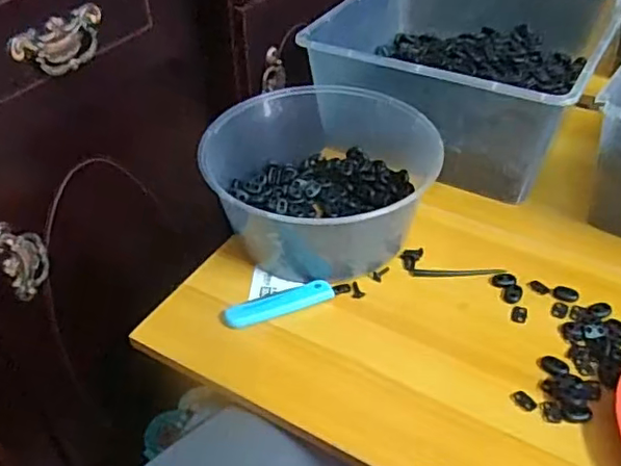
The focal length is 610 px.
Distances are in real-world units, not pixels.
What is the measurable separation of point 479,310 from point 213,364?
0.242 m

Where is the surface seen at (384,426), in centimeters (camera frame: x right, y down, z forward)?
(5.9, 15.5, 48.6)

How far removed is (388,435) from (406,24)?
616mm

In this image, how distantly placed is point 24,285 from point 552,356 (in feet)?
1.590

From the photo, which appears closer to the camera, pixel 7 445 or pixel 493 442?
pixel 493 442

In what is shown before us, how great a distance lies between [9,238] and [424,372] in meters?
0.384

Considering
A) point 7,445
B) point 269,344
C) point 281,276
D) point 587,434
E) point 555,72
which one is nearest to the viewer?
point 587,434

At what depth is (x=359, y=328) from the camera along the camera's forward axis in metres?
0.545

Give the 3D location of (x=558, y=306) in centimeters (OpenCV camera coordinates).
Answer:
(22.5, 6.7, 55.4)

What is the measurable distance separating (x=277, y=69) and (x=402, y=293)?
0.328 metres

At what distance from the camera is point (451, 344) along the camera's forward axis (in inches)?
20.79

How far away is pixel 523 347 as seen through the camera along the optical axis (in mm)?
519

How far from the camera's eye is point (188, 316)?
54.6 cm

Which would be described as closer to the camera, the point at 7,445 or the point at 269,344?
the point at 269,344

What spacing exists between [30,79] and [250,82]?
0.864 feet

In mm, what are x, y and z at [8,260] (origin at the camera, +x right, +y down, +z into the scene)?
(-278, 25, 562)

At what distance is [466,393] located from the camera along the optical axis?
493 mm

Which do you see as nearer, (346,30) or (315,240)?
(315,240)

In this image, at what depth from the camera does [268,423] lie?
0.494 meters

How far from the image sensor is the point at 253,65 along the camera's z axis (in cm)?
70.7

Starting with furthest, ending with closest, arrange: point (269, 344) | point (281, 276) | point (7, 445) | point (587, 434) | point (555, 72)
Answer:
point (555, 72) → point (7, 445) → point (281, 276) → point (269, 344) → point (587, 434)

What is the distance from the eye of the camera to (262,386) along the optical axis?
50.6 cm

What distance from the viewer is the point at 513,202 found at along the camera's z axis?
667 mm
